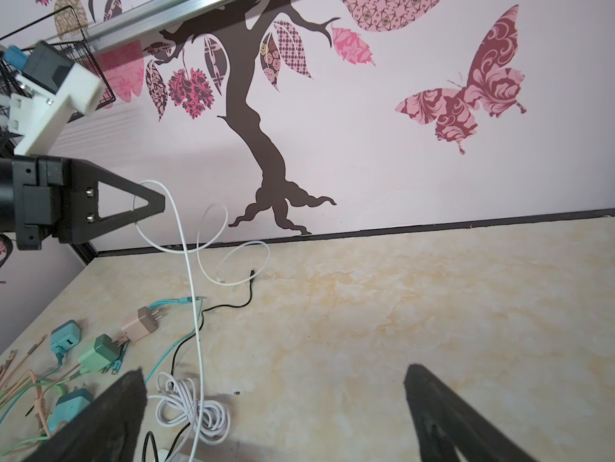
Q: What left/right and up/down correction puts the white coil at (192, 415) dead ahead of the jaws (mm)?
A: 97 millimetres left, then 252 millimetres down
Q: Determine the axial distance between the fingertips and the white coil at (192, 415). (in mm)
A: approximately 136 millimetres
